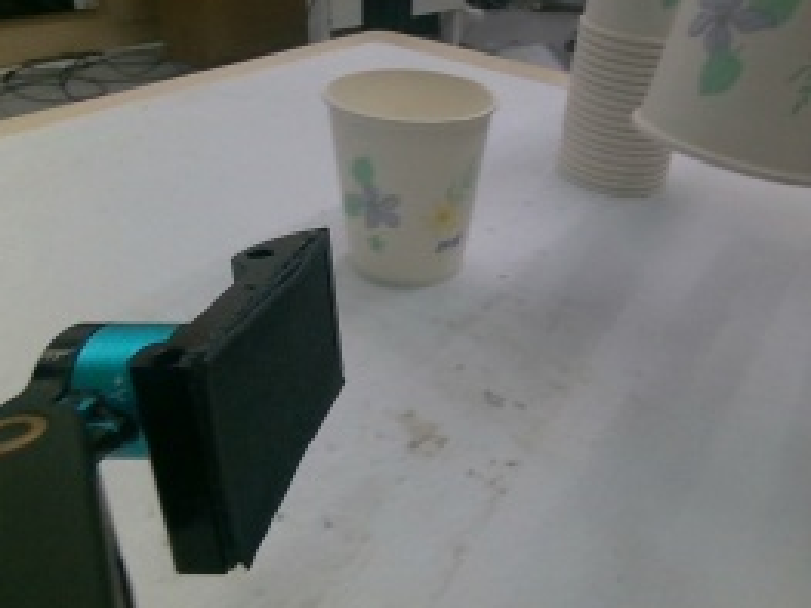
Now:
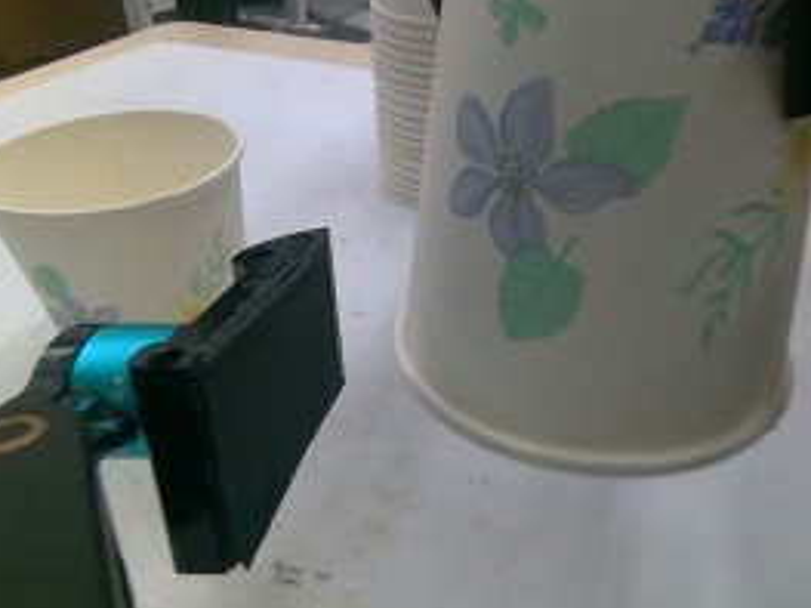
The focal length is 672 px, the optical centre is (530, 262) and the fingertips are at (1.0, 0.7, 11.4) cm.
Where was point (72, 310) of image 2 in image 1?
[369, 195]
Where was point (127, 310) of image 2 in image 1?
[403, 202]
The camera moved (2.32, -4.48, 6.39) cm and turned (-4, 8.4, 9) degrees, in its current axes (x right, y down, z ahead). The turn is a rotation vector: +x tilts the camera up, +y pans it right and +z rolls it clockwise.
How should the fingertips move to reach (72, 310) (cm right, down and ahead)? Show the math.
Same point in image 1: (369, 195)
Lens distortion: small
Without the rotation = (369, 195) rotated by (4, -8.4, -9) degrees = (246, 179)
Disparity in x = 246 - 72 = 174 px
Pixels from centre = 246 - 530 = -284 px
Depth = (focal length × move right - pixels from centre × move ahead) / disparity = (672 × 2.32 - (-284) × 6.39) / 174 = (1559.04 - (-1814.76)) / 174 = 3373.8 / 174 = 19.4 cm
Right of the camera ≈ -13.4 cm
Down from the camera ≈ 1.4 cm
Offset = (right, down, depth) - fingertips = (-13.4, 1.4, 19.4) - (1.0, 0.7, 11.4) = (-14.4, 0.7, 8.0) cm
Between the fingers? no
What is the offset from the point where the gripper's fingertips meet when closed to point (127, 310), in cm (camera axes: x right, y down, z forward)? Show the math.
Same point in image 1: (403, 202)
Lens distortion: small
Without the rotation = (403, 202) rotated by (4, -8.4, -9) degrees = (284, 181)
Disparity in x = 284 - 127 = 157 px
Pixels from centre = 284 - 530 = -246 px
Depth = (focal length × move right - pixels from centre × move ahead) / disparity = (672 × 2.32 - (-246) × 6.39) / 157 = (1559.04 - (-1571.94)) / 157 = 3130.98 / 157 = 19.9 cm
Right of the camera = (x - centre x) × depth / focal length = (127 - 530) × 19.9 / 672 = -11.9 cm
Down from the camera = (y - centre y) × depth / focal length = (310 - 262) × 19.9 / 672 = 1.4 cm
Offset = (right, down, depth) - fingertips = (-11.9, 1.4, 19.9) - (1.0, 0.7, 11.4) = (-12.9, 0.7, 8.5) cm
Between the fingers? no
